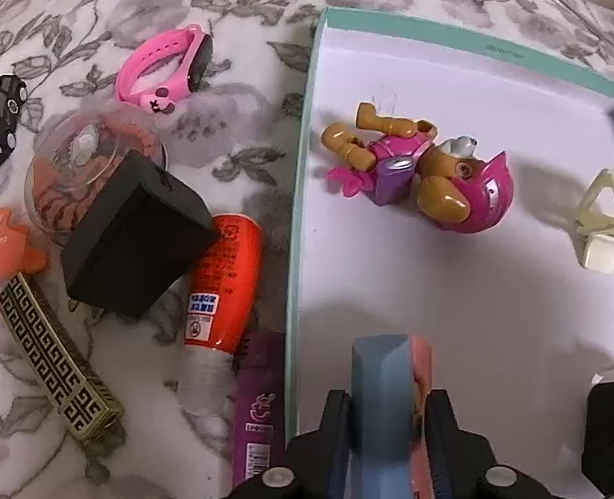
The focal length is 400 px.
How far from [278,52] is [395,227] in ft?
0.44

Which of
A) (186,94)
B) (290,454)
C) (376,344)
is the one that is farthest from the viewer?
(186,94)

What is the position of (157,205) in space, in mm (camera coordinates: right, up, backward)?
(-48, 15, -122)

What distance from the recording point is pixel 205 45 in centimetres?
20.9

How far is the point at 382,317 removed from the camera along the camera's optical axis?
159 millimetres

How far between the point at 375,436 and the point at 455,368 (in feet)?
0.21

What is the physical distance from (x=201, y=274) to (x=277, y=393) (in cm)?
5.3

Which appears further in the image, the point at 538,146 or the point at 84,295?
the point at 538,146

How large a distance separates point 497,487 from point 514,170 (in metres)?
0.18

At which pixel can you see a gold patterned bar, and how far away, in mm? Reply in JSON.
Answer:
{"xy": [58, 361], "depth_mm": 135}

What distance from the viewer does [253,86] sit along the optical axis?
0.21 meters

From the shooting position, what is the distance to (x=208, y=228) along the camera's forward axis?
5.62 inches

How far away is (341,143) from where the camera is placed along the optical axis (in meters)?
0.17

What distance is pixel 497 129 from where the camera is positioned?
20.5cm

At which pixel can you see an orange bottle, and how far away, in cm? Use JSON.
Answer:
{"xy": [224, 283], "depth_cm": 14.5}

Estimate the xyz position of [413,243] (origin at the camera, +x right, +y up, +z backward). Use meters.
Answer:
(0.047, 0.003, -0.173)

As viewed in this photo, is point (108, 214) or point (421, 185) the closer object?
point (108, 214)

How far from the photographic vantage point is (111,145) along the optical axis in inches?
6.48

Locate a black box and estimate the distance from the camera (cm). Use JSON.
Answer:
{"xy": [139, 237], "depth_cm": 12.7}

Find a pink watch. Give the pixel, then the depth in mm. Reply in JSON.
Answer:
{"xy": [165, 68], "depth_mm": 217}

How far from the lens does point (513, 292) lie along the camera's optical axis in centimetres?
16.5

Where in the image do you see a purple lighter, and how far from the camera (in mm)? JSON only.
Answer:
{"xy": [256, 406], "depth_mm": 136}
